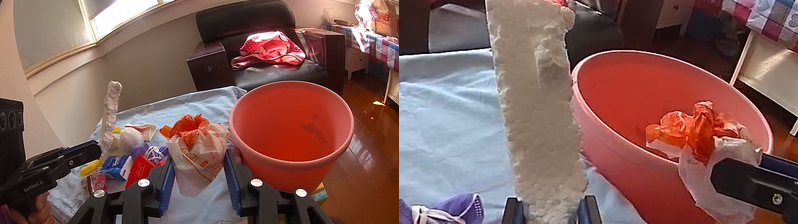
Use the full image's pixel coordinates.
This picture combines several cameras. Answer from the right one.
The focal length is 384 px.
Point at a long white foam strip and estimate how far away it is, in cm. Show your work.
Location: (537, 115)
Edges: (504, 127), (576, 122)
Span in the image = sqrt((576 - 504)^2 + (127 - 122)^2) = 72 px
Actual span: about 2.5 cm
Distance from the camera = focal length * actual span / span in the image = 384 * 2.5 / 72 = 13.3 cm
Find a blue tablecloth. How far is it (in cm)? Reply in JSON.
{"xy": [407, 115], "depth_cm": 35.1}
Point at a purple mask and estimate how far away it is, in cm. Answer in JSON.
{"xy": [419, 220], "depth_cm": 23.1}
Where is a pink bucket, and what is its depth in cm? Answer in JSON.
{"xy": [618, 90], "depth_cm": 47.2}
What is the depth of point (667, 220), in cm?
32.3
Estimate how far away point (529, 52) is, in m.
0.136
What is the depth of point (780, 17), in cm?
129.3
